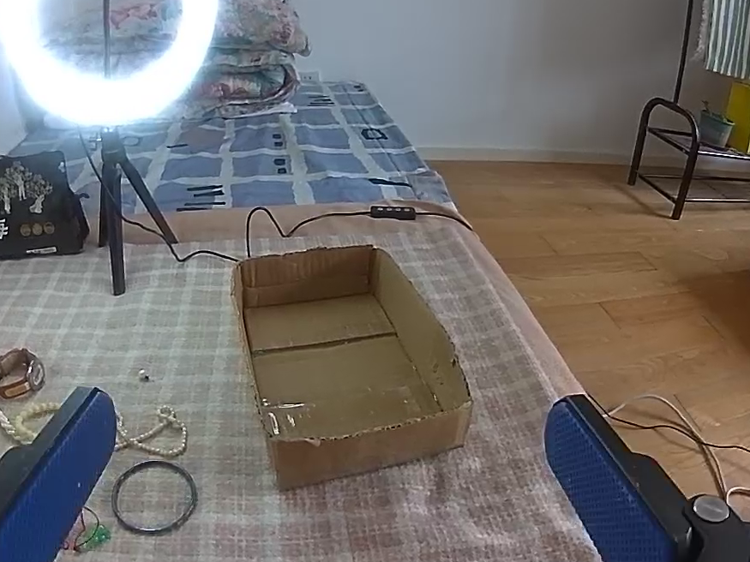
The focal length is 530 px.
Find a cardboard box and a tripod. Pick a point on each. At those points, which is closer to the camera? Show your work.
Cardboard box: pixel (357, 375), depth ≈ 49.2 cm
Tripod: pixel (114, 158), depth ≈ 61.4 cm
Depths: 49.2 < 61.4
Closer: cardboard box
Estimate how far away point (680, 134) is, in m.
1.72
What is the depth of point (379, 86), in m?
1.85
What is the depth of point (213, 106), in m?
1.34
